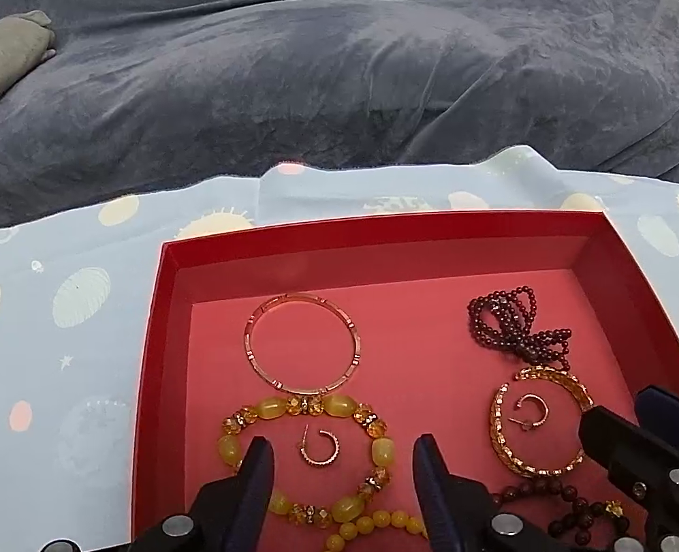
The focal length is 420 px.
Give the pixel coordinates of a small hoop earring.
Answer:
(319,447)

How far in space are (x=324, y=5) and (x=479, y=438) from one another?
883mm

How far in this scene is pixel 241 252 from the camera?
203 mm

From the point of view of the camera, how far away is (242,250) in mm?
202

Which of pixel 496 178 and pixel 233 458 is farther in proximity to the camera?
pixel 496 178

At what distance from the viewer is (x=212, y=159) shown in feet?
2.243

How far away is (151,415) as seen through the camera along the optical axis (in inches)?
5.64

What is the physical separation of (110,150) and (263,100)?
0.278m

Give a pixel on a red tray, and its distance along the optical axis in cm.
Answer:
(164,330), 17.6 cm

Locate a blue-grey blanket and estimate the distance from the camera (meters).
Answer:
[341,43], 0.636 meters

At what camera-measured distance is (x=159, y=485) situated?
0.135m

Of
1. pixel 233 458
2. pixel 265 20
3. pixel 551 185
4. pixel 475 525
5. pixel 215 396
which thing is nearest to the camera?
pixel 475 525

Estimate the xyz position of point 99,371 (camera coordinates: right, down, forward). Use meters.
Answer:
(-0.132, 0.048, 0.199)

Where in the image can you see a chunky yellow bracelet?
(233, 426)

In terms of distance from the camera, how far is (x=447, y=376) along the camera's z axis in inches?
7.71

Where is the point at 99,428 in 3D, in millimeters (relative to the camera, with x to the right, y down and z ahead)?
(-123, 73, 178)

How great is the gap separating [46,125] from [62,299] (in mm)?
579

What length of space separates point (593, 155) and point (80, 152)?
986 millimetres

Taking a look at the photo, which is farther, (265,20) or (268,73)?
(265,20)

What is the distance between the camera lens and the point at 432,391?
191 mm

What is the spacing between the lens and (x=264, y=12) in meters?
0.738
